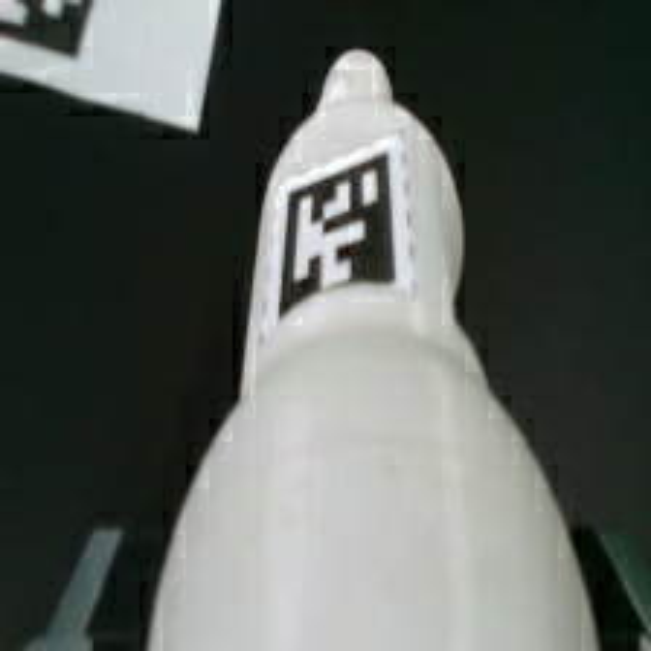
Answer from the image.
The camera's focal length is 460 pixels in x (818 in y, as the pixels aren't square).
<question>Tell me: pixel (30, 36) or pixel (579, 91), which is nearer the camera?</question>
<answer>pixel (30, 36)</answer>
<question>From the camera, how far is pixel (559, 111)? A rough figure will do. Write numbers in words.</question>
<answer>twenty-one centimetres</answer>
<question>Need depth of pixel (68, 248) from the camera. A rough figure will do. Write numbers in words.</question>
<answer>fifteen centimetres</answer>
<question>What's the depth to pixel (178, 309)? A rough figure will do. Write numbers in words.</question>
<answer>fifteen centimetres</answer>
<question>For this image, determine the depth of pixel (178, 480). A rough figure will do. Write numbers in words.</question>
<answer>thirteen centimetres</answer>
